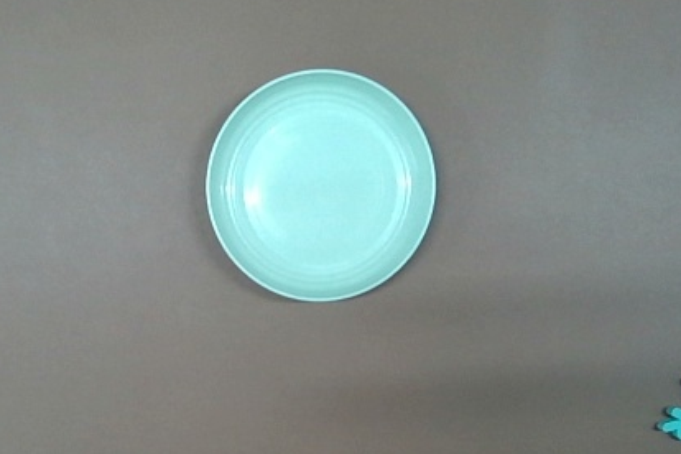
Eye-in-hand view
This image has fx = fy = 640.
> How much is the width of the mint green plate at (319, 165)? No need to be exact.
0.20 m
